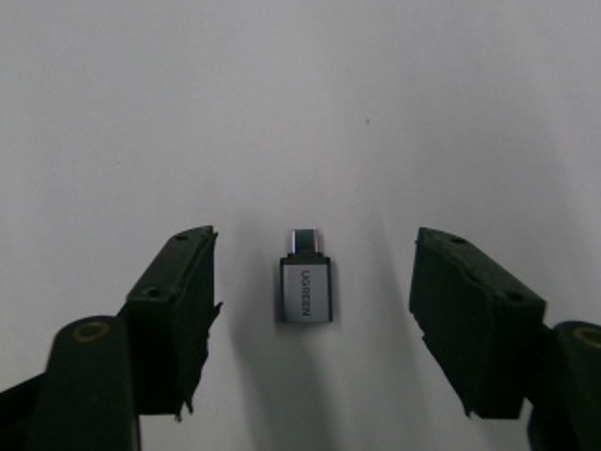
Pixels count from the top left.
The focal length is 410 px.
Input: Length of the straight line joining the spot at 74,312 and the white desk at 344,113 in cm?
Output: 10.4 centimetres.
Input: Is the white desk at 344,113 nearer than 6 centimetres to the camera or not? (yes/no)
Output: No.
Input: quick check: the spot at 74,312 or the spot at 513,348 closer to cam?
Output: The spot at 513,348.
